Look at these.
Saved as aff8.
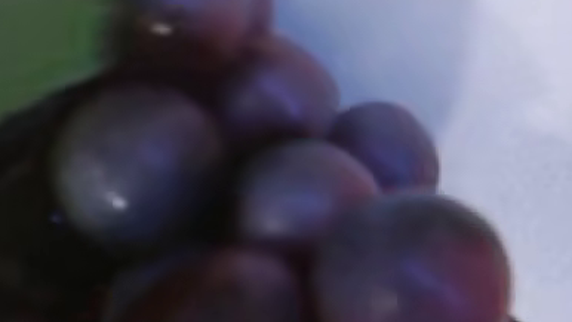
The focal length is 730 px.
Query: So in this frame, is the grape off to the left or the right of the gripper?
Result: right
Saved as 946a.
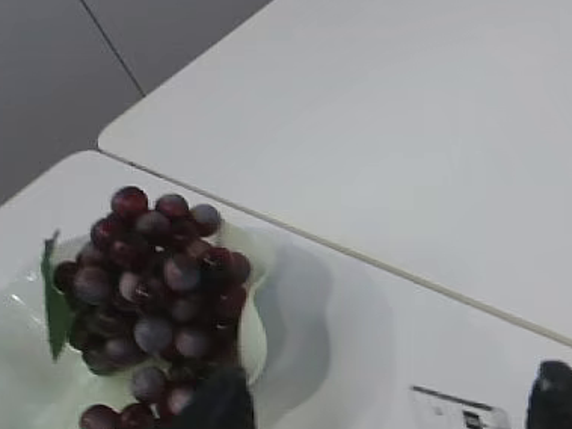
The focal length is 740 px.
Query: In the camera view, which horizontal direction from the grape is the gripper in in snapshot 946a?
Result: right
